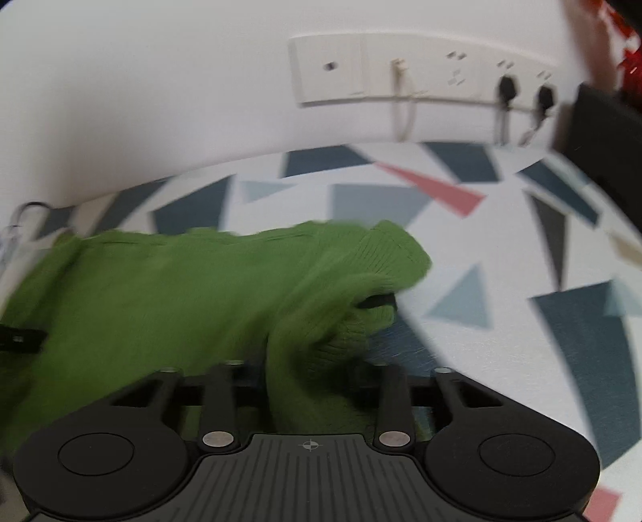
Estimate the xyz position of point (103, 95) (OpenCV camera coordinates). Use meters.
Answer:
(-0.285, -0.264, 0.296)

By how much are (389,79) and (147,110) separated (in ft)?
1.058

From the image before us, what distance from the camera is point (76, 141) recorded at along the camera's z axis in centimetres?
33.4

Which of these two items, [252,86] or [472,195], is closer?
[472,195]

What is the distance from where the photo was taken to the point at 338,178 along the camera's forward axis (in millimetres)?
311

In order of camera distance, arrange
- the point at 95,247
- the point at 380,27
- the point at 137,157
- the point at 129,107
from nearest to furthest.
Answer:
the point at 95,247 < the point at 380,27 < the point at 129,107 < the point at 137,157

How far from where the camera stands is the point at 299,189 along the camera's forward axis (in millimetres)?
303

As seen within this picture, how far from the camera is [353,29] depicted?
0.267 metres

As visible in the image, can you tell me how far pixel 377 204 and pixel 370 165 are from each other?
8.3 centimetres

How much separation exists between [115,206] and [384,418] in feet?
1.403

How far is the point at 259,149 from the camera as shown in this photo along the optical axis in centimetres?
38.6

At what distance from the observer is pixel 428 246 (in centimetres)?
22.6

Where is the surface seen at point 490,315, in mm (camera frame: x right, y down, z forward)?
(124, 22, 176)

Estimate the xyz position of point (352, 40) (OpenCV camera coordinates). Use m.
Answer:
(0.056, -0.291, 0.276)

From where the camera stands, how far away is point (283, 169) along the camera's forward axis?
0.341 m

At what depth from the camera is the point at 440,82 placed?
0.309 m

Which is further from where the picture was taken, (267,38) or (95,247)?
(267,38)

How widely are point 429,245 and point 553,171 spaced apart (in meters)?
0.294

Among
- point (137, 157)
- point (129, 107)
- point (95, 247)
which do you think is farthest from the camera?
point (137, 157)

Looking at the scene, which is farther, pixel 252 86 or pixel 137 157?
pixel 137 157

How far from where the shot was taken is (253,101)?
0.336 meters

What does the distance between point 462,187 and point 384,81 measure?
172 mm
